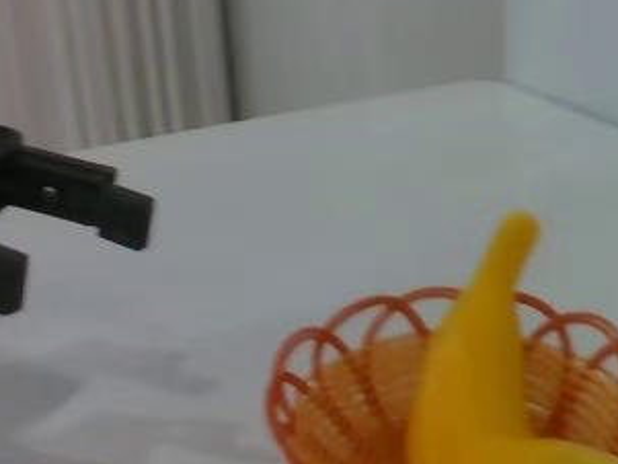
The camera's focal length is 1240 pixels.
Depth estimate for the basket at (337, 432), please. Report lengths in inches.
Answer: 15.6 in.
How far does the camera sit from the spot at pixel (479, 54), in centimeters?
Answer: 106.7 cm.
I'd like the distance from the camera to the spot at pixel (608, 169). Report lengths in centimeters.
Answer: 68.3 cm.
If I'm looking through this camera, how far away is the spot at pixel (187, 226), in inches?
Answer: 25.2 in.
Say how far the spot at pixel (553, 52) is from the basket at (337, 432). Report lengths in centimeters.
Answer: 49.2 cm.
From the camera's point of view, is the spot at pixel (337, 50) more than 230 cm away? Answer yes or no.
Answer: No.
